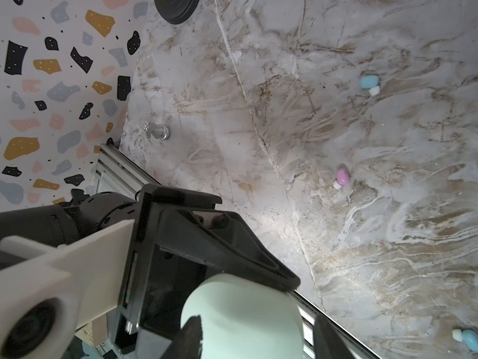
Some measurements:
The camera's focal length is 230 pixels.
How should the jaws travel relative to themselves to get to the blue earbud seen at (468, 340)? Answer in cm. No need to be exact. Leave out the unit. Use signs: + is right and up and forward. [25, -17, 10]
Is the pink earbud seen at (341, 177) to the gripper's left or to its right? right
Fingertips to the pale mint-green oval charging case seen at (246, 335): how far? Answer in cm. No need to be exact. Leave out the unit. 2
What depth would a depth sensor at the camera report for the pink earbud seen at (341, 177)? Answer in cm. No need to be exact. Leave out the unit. 32
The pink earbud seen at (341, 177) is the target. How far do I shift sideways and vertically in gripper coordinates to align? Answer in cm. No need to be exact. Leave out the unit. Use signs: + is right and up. [12, -3]
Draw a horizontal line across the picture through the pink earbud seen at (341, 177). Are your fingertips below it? yes
